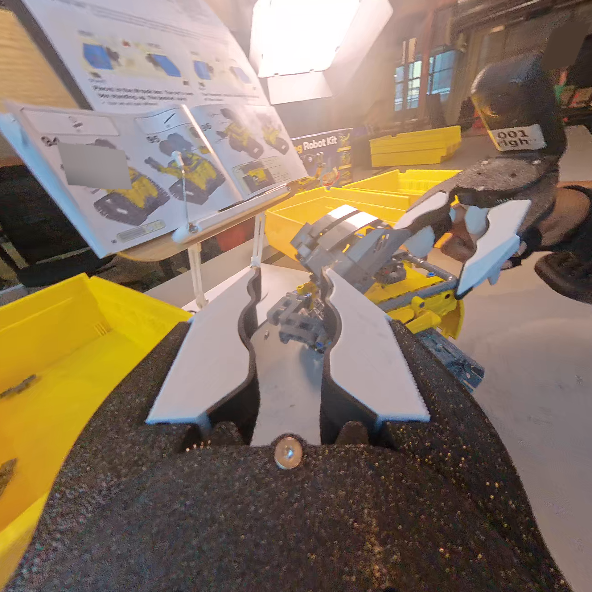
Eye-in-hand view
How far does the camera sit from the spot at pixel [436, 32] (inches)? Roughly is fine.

172 inches

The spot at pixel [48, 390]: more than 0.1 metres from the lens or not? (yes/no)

Yes

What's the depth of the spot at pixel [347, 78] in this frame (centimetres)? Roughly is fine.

64 centimetres

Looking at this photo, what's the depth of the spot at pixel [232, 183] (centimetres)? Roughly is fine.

33 centimetres

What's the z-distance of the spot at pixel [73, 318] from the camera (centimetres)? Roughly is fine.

38 centimetres

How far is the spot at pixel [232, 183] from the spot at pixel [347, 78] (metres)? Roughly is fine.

0.55 metres

